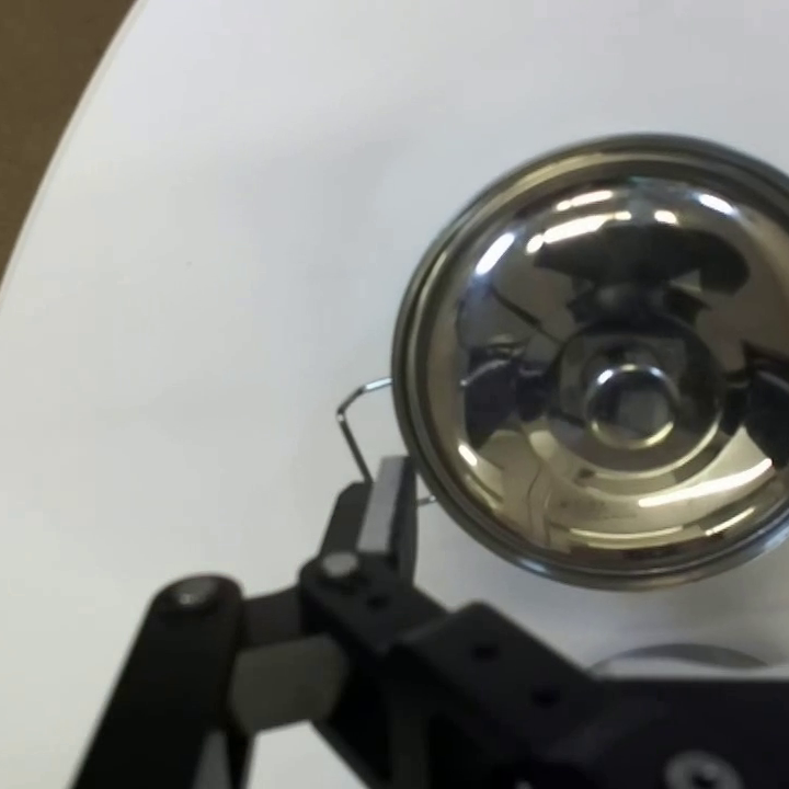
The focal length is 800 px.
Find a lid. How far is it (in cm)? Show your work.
Pixel: (535, 481)
Endpoints: (538, 159), (739, 562)
Apparent span = sqrt((739 - 538)**2 + (562 - 159)**2) = 450 px
Actual span ~ 9.4 cm
Depth = focal length * actual span / apparent span = 800 * 9.4 / 450 = 16.7 cm
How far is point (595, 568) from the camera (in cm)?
17.5
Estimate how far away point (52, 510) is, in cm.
24.6
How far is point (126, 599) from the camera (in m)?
0.253
